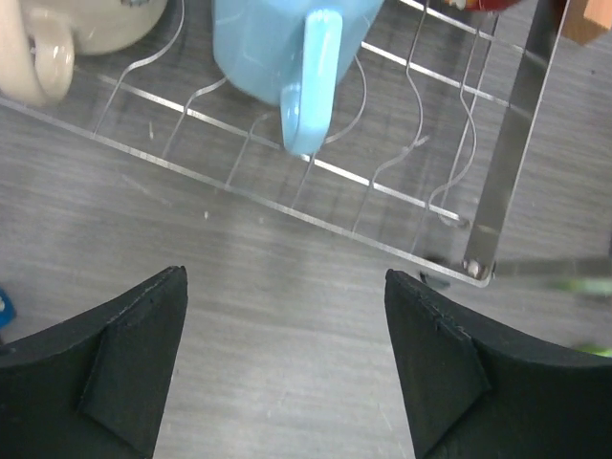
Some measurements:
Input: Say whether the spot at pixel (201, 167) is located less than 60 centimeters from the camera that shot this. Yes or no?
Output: yes
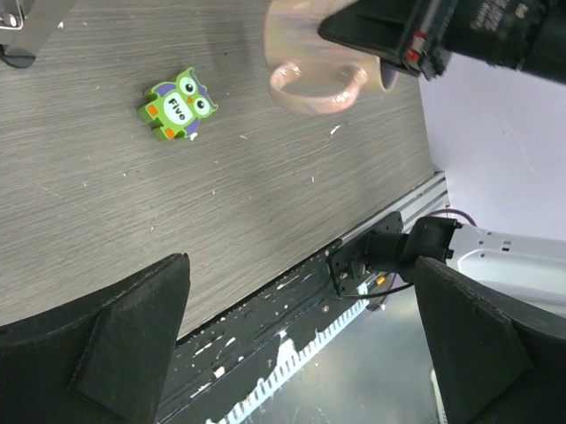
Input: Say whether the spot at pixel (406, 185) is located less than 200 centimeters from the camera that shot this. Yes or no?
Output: yes
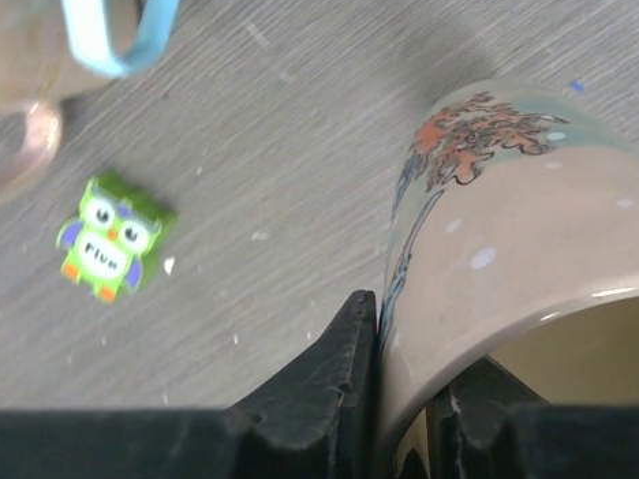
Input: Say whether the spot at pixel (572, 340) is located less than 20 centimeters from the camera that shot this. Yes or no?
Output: yes
